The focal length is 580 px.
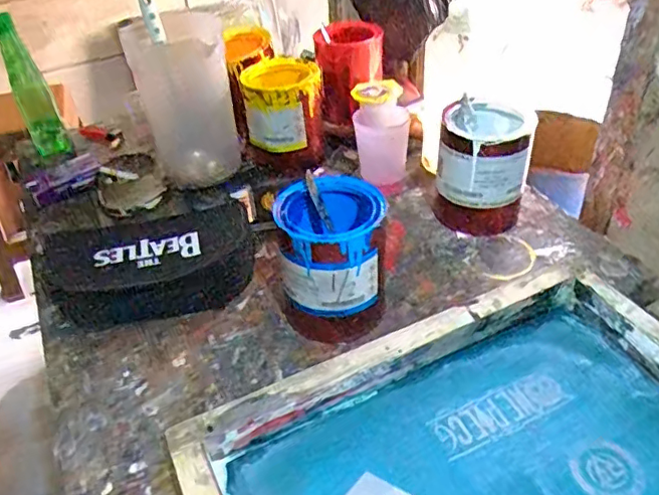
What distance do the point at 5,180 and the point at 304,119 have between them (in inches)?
47.24

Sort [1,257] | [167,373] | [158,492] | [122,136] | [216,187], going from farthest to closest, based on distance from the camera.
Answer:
[1,257]
[122,136]
[216,187]
[167,373]
[158,492]

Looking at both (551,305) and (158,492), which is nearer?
(158,492)

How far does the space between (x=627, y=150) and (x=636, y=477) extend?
1.409 ft

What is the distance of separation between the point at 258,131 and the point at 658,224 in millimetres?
548

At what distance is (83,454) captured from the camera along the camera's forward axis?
1.724 feet

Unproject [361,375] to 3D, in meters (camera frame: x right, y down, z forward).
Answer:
(0.029, 0.118, 0.536)

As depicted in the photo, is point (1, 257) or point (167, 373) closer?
point (167, 373)

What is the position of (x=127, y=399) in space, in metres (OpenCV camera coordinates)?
(-0.197, 0.148, 0.569)

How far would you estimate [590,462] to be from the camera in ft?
1.593

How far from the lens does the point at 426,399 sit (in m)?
0.544

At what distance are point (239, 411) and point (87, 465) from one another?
14.7cm

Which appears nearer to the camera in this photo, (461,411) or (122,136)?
(461,411)

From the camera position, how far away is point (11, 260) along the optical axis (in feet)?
5.753

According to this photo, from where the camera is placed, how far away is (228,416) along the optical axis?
19.77 inches

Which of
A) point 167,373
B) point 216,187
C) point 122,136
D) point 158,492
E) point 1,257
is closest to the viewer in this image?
point 158,492

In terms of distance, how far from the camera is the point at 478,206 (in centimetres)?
72.5

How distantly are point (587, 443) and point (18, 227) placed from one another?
66.21 inches

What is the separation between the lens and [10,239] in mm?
1725

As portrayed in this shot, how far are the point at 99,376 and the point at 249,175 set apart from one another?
423mm

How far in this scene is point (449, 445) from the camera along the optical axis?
20.14 inches

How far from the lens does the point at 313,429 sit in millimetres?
531

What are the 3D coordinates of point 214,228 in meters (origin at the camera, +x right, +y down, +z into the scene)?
(-0.149, -0.024, 0.757)
